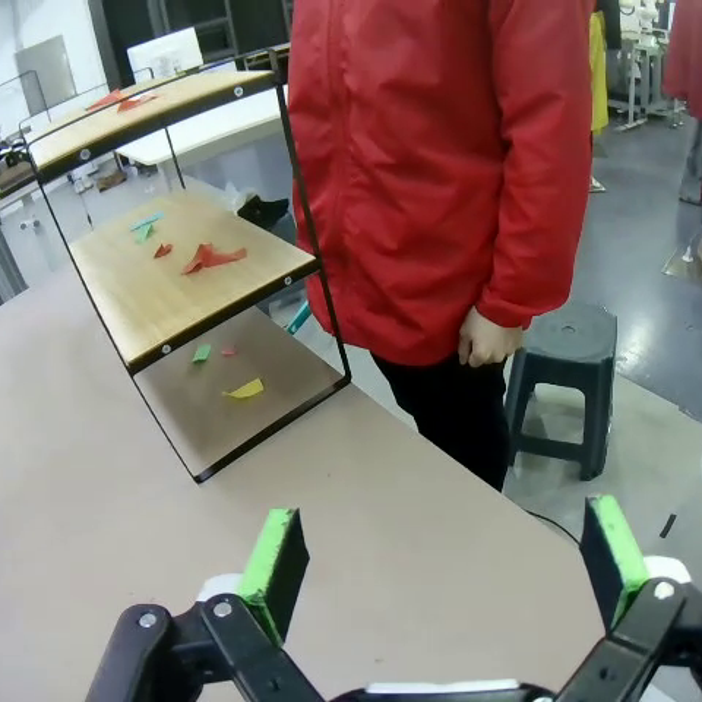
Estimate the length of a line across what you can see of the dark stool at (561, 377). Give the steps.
Real size ≈ 42.7 cm
Opposite edges: (552, 456), (570, 305)
Size in pixels = √((570 - 552)² + (456 - 305)²) = 152 px
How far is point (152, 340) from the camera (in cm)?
41.8
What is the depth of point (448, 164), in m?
0.58
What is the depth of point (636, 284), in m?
2.23
